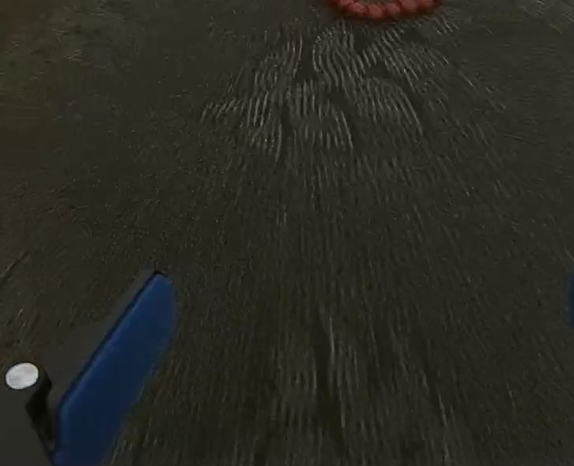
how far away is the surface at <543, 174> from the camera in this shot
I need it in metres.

About 0.152 metres

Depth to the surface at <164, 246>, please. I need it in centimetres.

About 16.8 centimetres

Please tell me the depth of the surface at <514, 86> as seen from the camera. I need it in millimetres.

About 167 millimetres

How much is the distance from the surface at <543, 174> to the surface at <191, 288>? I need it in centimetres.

About 12.7 centimetres

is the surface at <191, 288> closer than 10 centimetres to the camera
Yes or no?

No

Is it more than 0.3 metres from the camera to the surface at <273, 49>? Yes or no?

No

